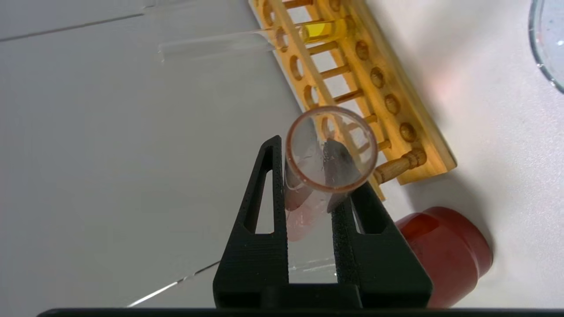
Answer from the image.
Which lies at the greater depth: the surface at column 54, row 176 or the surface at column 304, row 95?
The surface at column 54, row 176.
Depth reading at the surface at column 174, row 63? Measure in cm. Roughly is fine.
~46 centimeters.
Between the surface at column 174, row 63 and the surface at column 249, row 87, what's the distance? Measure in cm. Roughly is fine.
~12 centimeters.
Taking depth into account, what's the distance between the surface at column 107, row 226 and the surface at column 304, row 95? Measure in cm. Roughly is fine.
~31 centimeters.
